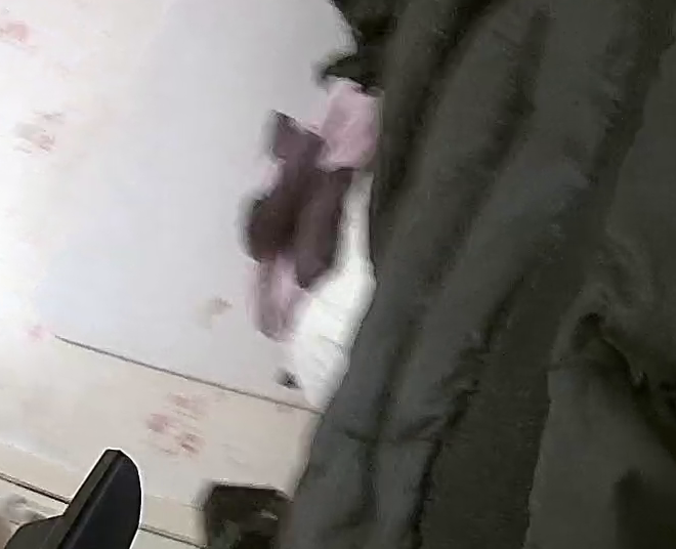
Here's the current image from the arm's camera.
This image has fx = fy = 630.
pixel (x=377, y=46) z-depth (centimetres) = 106
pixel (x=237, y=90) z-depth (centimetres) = 143
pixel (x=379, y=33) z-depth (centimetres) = 104
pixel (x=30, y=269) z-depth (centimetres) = 123
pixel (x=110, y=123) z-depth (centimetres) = 137
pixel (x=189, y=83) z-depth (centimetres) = 142
